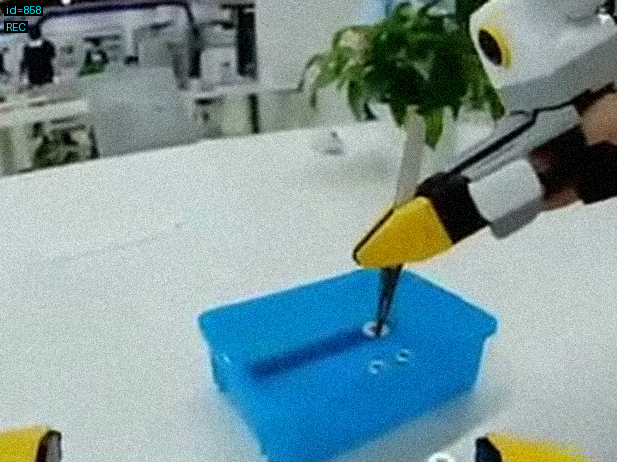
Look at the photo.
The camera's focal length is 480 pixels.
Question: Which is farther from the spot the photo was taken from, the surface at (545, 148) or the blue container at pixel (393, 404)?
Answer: It's the blue container at pixel (393, 404).

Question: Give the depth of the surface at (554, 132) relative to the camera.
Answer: It's roughly 20.6 centimetres from the lens.

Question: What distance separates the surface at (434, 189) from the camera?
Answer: Close to 23.5 centimetres.

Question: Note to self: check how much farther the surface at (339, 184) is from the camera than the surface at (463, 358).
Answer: By about 52.0 centimetres.

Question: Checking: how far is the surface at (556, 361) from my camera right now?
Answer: About 33.4 centimetres.

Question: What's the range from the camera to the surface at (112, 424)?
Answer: That's 28.2 centimetres.

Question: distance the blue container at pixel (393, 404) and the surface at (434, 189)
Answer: Estimated: 12.9 centimetres.

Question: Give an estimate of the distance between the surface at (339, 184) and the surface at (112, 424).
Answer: About 59.9 centimetres, straight-line.

